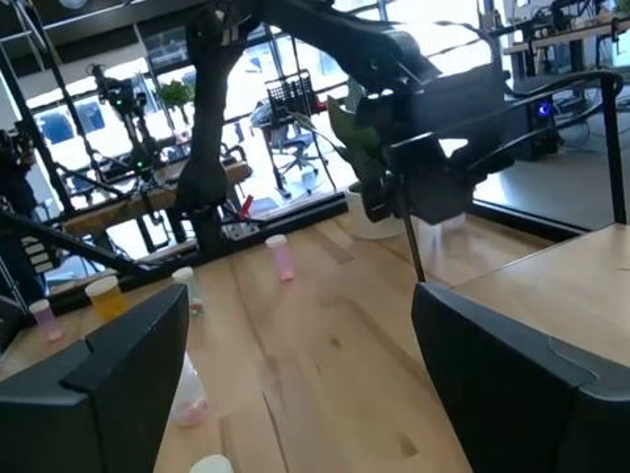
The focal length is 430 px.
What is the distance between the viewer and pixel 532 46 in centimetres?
333.4

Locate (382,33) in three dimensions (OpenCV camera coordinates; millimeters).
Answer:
(65, -199, 427)

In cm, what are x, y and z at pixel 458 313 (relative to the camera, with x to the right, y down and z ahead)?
(2.9, 1.6, 9.1)

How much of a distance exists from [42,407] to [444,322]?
7.7 centimetres

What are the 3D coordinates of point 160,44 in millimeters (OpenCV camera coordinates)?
(-1060, -1321, 2836)

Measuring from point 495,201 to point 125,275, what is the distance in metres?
0.65

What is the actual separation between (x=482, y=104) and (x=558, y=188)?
8.218 feet

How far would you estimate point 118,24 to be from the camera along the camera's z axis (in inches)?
108.13

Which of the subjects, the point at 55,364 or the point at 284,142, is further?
the point at 284,142

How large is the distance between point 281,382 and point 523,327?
31.8 centimetres

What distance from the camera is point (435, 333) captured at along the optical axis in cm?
9.9

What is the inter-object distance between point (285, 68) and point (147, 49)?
0.97m

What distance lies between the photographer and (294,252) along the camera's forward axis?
645 millimetres

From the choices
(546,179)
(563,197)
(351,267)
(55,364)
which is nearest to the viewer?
(55,364)

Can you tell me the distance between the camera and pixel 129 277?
0.78m

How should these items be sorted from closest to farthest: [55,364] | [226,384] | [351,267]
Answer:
[55,364] → [226,384] → [351,267]

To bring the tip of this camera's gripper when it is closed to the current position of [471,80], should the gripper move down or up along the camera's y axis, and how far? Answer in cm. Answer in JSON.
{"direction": "up", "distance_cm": 16.3}

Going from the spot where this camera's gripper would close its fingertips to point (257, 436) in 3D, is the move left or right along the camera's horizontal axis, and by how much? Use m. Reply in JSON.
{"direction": "left", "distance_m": 0.044}

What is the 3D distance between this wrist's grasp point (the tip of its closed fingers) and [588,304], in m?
0.28

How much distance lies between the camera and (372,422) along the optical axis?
31.2 centimetres

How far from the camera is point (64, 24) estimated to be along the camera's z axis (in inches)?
103.34

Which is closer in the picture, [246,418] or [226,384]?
[246,418]

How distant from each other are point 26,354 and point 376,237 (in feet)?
1.87

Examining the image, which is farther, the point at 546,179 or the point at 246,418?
the point at 546,179

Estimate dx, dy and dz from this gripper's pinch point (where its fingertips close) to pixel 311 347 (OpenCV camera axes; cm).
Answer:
(-0.4, 8.8, 30.4)

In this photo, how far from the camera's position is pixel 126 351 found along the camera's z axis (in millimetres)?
67

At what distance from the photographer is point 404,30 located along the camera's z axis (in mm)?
437
